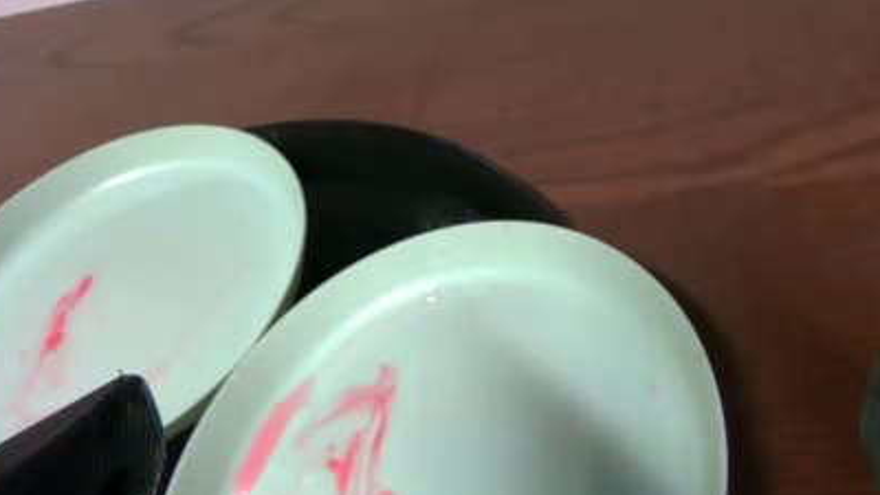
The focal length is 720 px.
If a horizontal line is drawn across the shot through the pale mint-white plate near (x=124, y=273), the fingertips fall below it.
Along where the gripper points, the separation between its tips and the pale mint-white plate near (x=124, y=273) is 21.2 centimetres.
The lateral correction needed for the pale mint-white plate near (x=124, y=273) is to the left.
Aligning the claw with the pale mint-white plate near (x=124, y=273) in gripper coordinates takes 17.6 centimetres to the left and 11.7 centimetres down.
